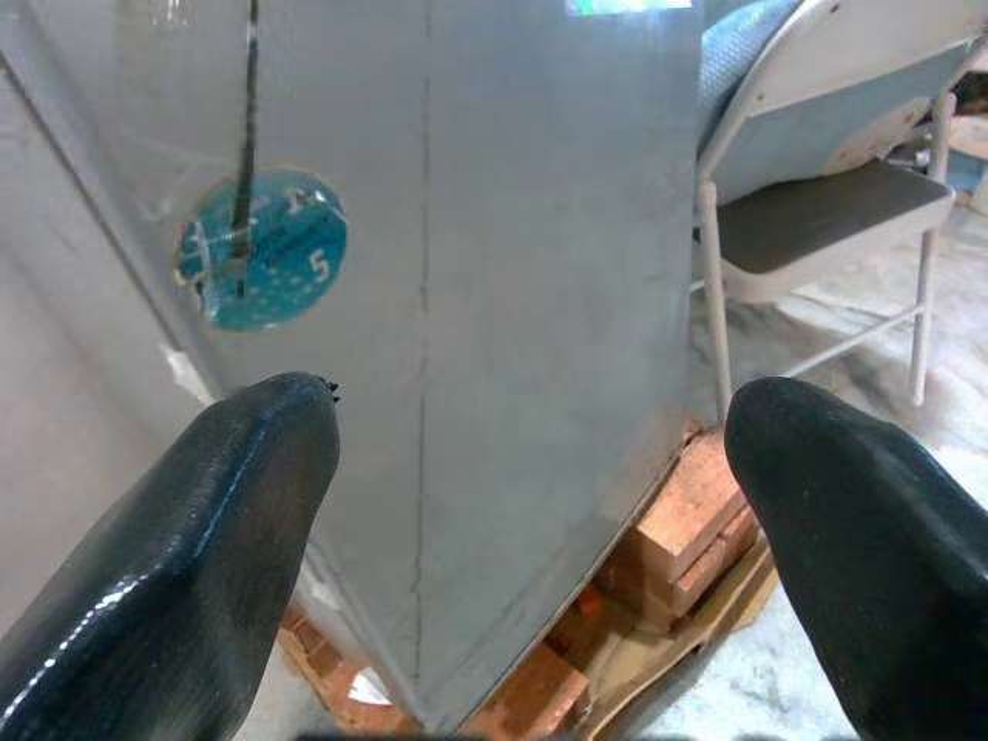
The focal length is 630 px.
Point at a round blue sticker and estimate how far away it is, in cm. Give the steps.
Location: (261, 250)
Edges: (201, 310), (325, 185)
Span in the image = sqrt((325 - 201)^2 + (310 - 185)^2) = 176 px
Actual span: about 7.6 cm
Distance = focal length * actual span / span in the image = 630 * 7.6 / 176 = 27.2 cm
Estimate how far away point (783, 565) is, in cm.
8.9
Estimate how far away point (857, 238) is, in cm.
81.8
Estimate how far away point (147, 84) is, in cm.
22.0
